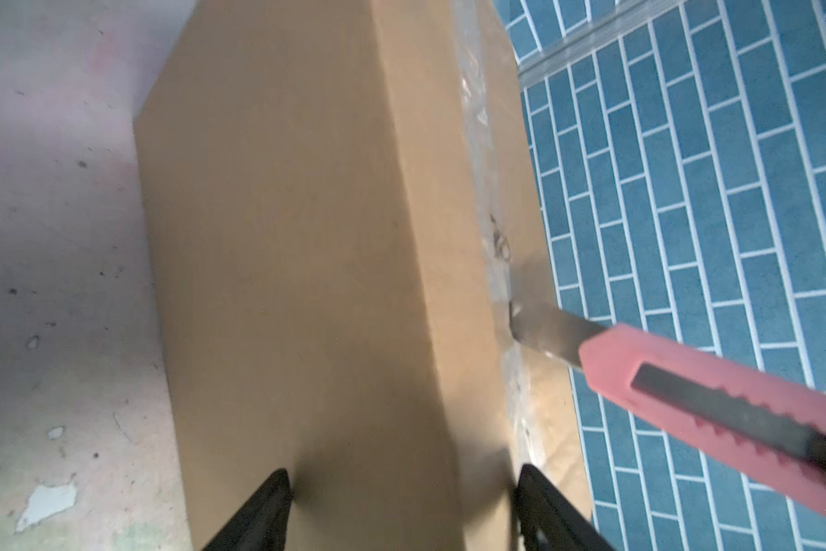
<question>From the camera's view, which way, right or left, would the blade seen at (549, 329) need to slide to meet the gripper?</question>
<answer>left</answer>
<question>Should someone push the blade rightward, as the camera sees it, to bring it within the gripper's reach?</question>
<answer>no</answer>
